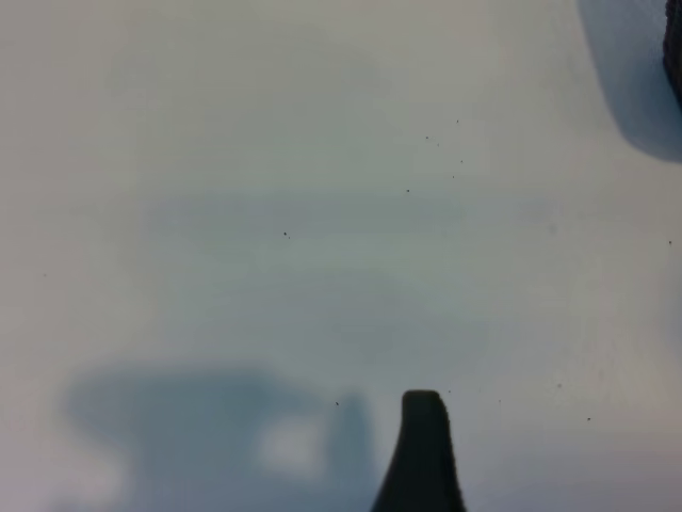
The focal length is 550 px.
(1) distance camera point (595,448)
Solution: approximately 0.297 m
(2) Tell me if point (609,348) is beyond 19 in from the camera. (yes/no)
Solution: no
